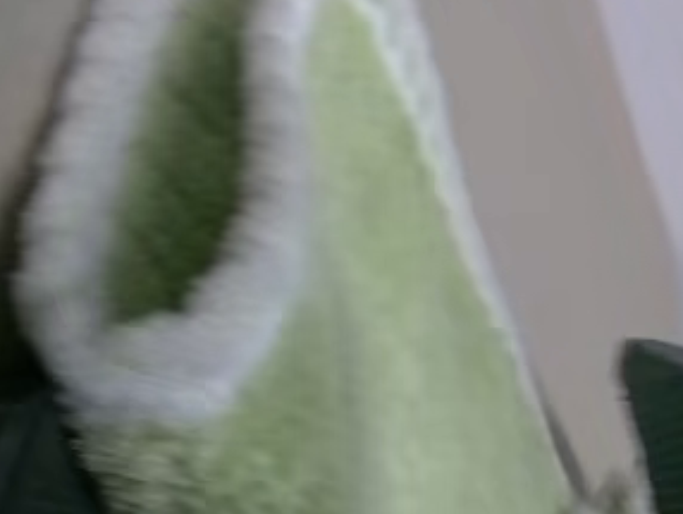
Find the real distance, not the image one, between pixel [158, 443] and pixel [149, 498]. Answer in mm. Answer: 7 millimetres
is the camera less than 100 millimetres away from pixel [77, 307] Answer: yep
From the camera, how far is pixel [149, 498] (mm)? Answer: 90 millimetres
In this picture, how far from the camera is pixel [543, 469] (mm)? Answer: 225 millimetres
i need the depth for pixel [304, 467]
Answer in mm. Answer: 104 millimetres
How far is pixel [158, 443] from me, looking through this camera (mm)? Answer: 87 millimetres
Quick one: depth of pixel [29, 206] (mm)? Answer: 88 millimetres
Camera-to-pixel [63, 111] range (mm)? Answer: 94 millimetres
